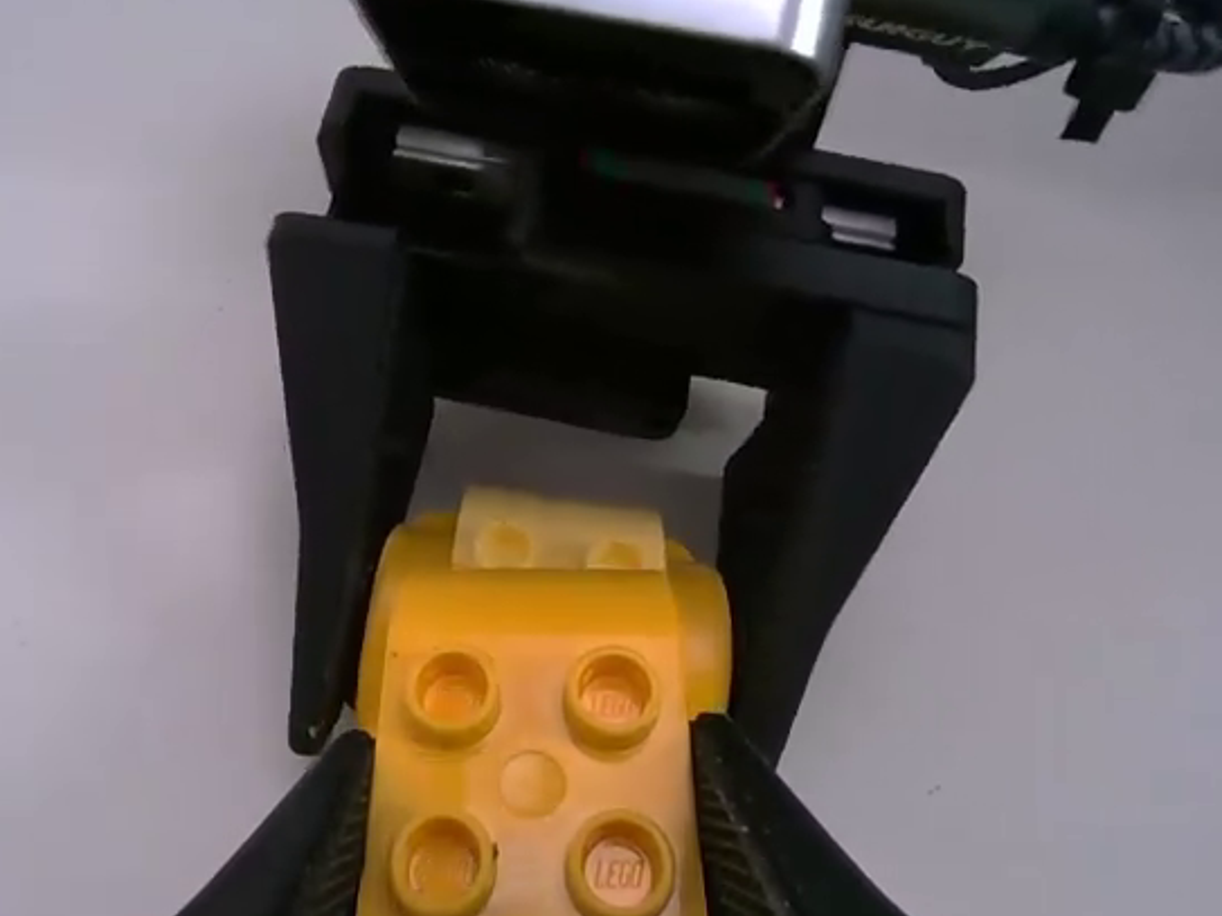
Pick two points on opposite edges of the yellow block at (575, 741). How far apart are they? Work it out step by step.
True span ≈ 3.0 cm
Endpoints: (377, 737), (688, 744)
Apparent span = √((688 - 377)² + (744 - 737)²) = 311 px
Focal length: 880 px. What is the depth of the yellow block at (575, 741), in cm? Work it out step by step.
Depth = focal length · true span / apparent span = 880 · 3.0 / 311 = 8.5 cm
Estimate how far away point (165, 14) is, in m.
0.303
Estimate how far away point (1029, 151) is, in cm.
30.5
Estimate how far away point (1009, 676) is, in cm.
17.0
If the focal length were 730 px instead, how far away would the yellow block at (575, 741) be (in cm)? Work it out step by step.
Depth = focal length · true span / apparent span = 730 · 3.0 / 311 = 7.0 cm
